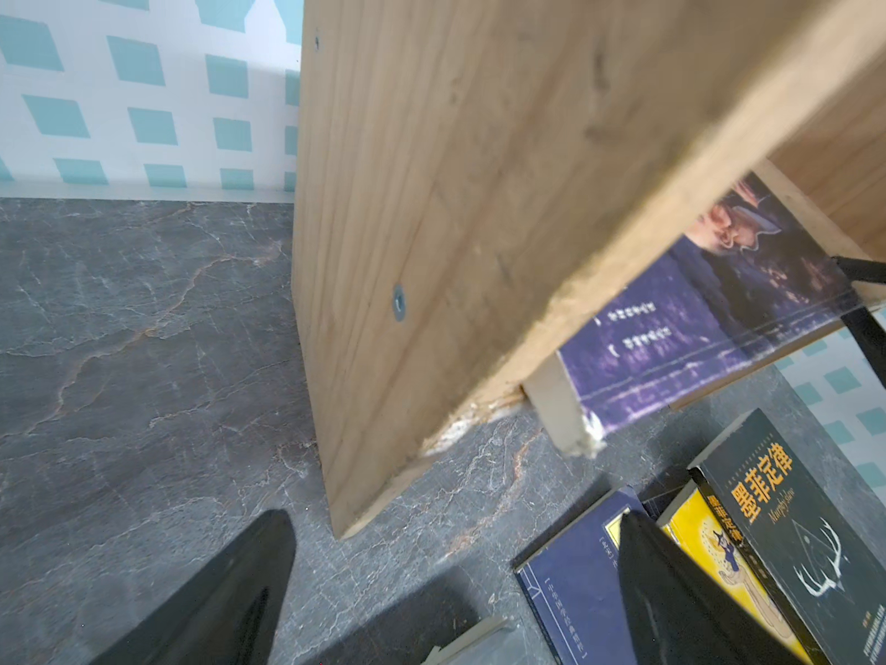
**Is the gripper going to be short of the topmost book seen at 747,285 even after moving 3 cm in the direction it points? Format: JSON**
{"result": true}

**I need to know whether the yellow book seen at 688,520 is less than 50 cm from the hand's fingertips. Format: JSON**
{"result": true}

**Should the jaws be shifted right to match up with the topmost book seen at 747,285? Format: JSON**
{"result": true}

